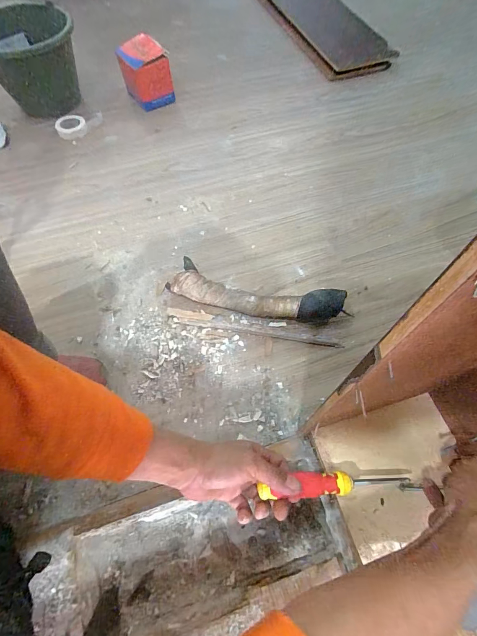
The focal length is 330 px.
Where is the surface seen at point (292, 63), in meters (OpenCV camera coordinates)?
(0.163, -0.767, 0.992)

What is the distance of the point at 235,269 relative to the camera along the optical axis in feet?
2.105

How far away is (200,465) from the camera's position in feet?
1.151

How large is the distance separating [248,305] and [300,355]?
0.400ft

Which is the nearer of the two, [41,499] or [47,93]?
[41,499]

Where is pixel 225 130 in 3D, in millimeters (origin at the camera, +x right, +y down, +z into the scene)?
(-34, -481, 844)

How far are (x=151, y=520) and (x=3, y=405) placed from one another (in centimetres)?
31.2

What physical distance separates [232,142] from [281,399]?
64.1cm

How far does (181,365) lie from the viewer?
545mm

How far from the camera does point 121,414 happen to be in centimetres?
31.2

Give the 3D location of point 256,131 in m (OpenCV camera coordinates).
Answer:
(0.045, -0.472, 0.833)

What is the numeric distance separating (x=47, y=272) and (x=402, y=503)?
0.696 m

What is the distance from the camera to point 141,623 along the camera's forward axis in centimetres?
42.3

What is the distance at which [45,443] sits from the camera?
26.9 cm

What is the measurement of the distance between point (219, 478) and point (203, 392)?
0.187m

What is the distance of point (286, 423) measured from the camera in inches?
19.80

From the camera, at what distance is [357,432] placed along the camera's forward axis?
0.454m

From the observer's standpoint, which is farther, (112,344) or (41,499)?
(112,344)

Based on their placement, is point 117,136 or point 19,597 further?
point 117,136

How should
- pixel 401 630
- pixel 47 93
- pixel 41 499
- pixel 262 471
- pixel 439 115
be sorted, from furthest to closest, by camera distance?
pixel 439 115 > pixel 47 93 > pixel 41 499 > pixel 262 471 > pixel 401 630

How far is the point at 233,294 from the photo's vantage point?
1.893 feet

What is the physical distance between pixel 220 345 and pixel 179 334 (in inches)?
2.93

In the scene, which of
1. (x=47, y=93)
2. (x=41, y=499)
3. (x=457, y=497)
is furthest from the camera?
(x=47, y=93)
